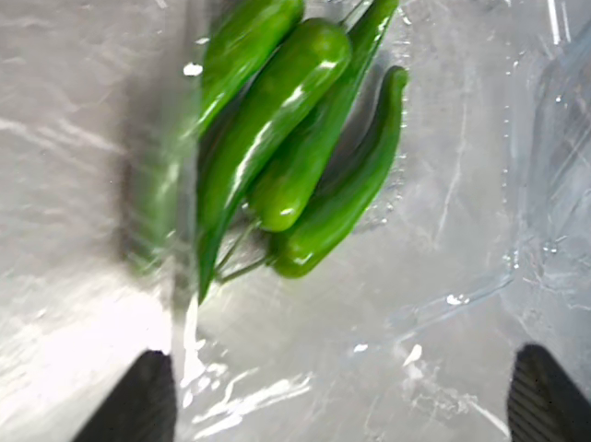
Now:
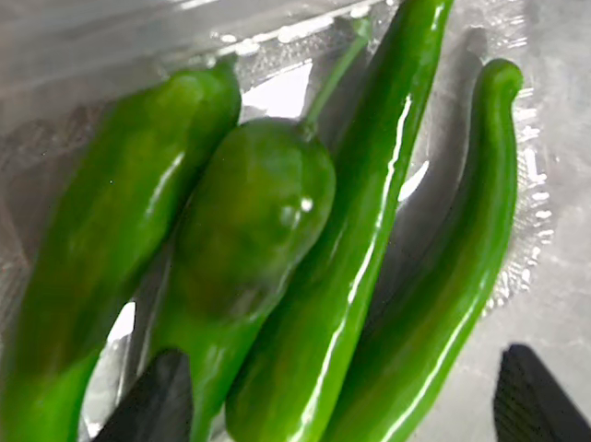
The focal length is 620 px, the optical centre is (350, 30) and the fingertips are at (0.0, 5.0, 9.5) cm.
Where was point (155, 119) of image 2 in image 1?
[278, 2]
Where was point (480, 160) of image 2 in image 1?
[384, 115]
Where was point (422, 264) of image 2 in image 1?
[345, 166]
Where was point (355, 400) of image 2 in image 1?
[314, 210]
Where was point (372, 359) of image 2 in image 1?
[320, 203]
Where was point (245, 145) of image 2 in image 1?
[310, 30]
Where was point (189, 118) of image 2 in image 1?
[289, 8]
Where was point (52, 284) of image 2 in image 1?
[215, 61]
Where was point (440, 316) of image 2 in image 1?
[351, 198]
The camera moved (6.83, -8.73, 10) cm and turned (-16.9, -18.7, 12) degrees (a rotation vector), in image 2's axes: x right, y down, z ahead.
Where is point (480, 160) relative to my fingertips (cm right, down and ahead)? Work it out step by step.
Match in image 1: (384, 115)
Lens distortion: small
Without the rotation = (384, 115) rotated by (16.9, 18.7, -12) degrees = (598, -103)
Shift in y = -103 - 160 = -263 px
Pixels from centre = -103 - 30 = -133 px
Depth = (focal length * move down - pixels from centre * move ahead) / shift = (620 * (-8.73) - (-133) * 10) / (-263) = (-5412.6 - (-1330)) / (-263) = -4082.6 / (-263) = 15.5 cm
Right of the camera ≈ 3.3 cm
Down from the camera ≈ 3.0 cm
Offset = (right, down, depth) - fingertips = (3.3, 3.0, 15.5) - (0.0, 5.0, 9.5) = (3.3, -2.0, 6.0) cm
Between the fingers? no
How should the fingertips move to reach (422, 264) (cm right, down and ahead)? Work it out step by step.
Match in image 1: (345, 166)
Lens distortion: small
Without the rotation = (345, 166) rotated by (16.9, 18.7, -12) degrees = (563, -41)
Shift in y = -41 - 264 = -305 px
Pixels from centre = -41 - 30 = -71 px
Depth = (focal length * move down - pixels from centre * move ahead) / shift = (620 * (-8.73) - (-71) * 10) / (-305) = (-5412.6 - (-710)) / (-305) = -4702.6 / (-305) = 15.4 cm
Right of the camera ≈ 1.8 cm
Down from the camera ≈ 5.5 cm
Offset = (right, down, depth) - fingertips = (1.8, 5.5, 15.4) - (0.0, 5.0, 9.5) = (1.8, 0.5, 5.9) cm
Between the fingers? no
